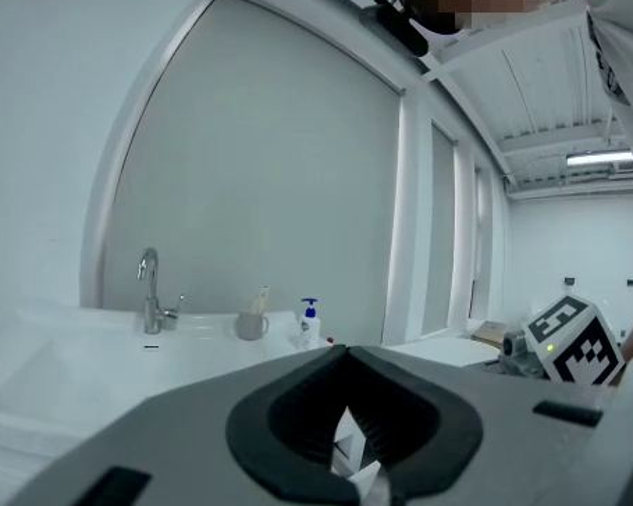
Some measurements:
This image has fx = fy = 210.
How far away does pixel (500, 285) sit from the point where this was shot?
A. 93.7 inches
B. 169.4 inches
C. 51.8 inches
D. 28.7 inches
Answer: A
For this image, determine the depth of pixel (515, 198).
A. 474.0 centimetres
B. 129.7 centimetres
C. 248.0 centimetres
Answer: C
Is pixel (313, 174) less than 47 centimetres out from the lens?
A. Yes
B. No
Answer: B
